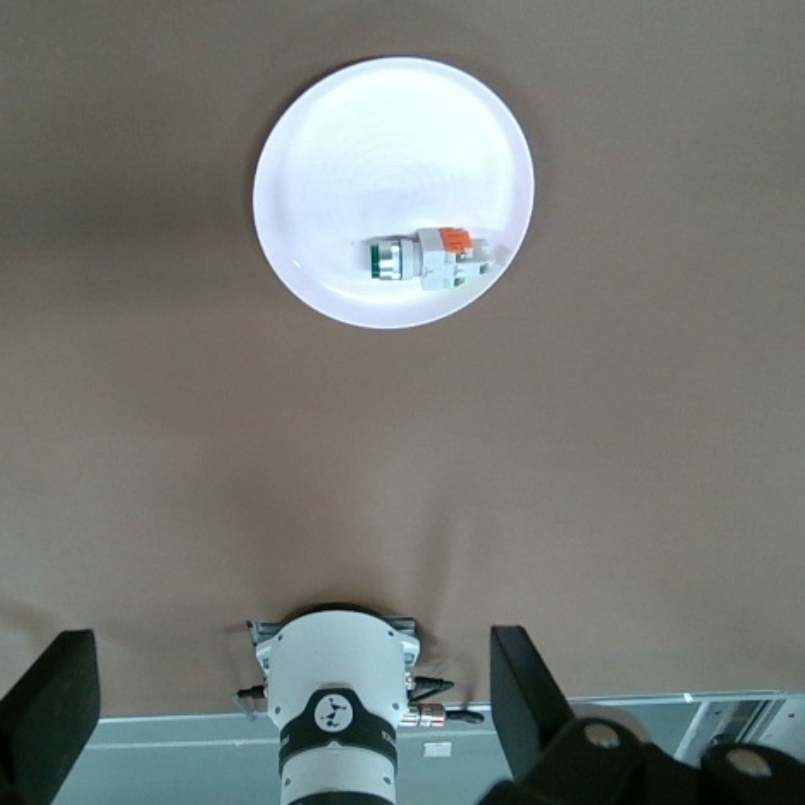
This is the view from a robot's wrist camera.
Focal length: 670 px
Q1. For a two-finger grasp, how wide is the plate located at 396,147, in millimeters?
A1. Approx. 184 millimeters

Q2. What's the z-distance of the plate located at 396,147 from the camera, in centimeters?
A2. Approx. 42.8 centimeters

